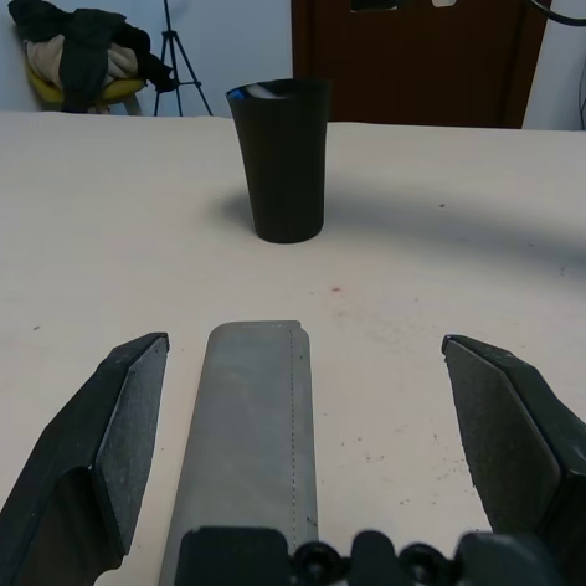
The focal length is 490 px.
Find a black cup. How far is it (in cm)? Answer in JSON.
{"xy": [279, 114], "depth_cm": 33.4}
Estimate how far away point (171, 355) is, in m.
0.30
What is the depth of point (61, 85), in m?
1.42
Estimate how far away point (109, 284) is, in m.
0.37
